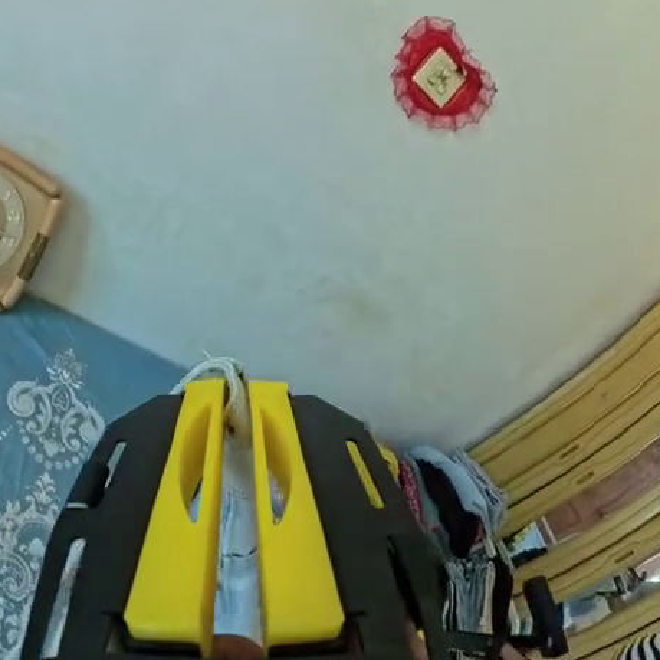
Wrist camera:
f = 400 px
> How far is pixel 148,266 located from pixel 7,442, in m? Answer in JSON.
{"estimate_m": 0.65}
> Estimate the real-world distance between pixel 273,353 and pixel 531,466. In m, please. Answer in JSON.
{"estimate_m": 1.54}
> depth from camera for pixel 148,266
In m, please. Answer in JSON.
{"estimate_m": 1.14}
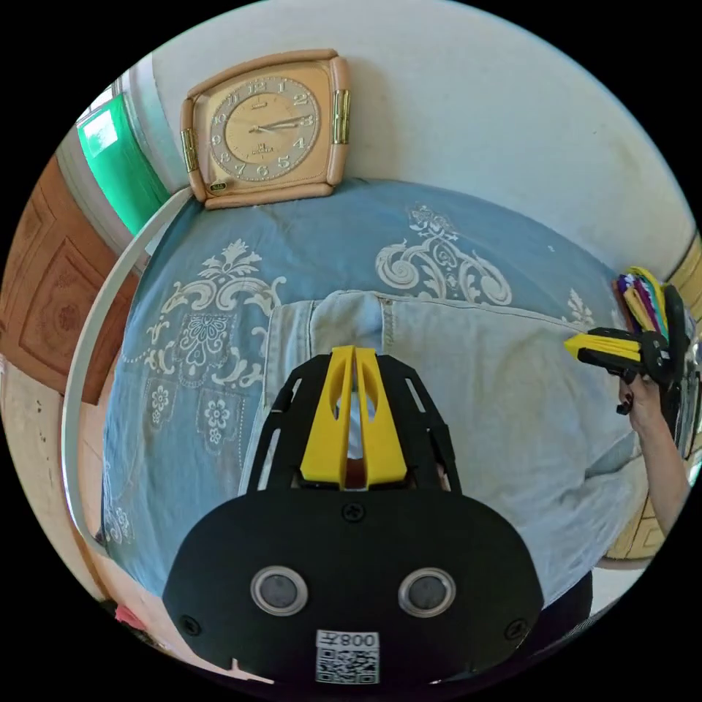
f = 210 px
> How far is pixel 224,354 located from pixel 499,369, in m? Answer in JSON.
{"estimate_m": 0.45}
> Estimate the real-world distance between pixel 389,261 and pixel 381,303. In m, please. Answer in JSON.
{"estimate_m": 0.15}
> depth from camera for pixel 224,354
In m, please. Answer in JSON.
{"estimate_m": 0.29}
